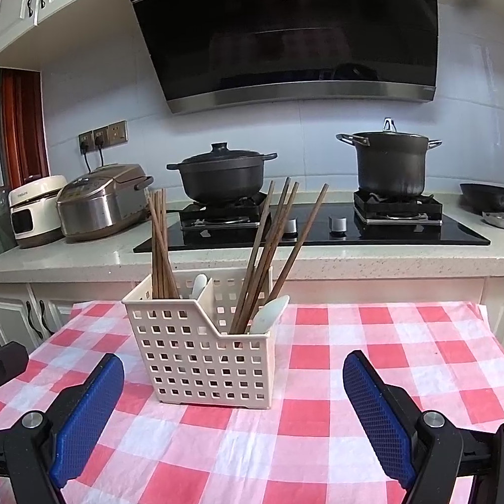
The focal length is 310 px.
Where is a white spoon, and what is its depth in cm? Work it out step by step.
Location: (272, 310)
Edges: (252, 334), (285, 295)
Span in pixels = √((285 − 252)² + (334 − 295)²) = 51 px
True span ≈ 4.9 cm
Depth = focal length × true span / span in pixels = 310 × 4.9 / 51 = 29.8 cm
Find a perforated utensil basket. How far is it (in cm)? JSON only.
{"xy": [195, 361], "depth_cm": 31.5}
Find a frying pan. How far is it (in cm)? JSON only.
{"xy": [484, 198], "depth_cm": 69.0}
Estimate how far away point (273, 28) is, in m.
0.660
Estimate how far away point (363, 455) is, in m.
0.247
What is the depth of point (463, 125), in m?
0.788
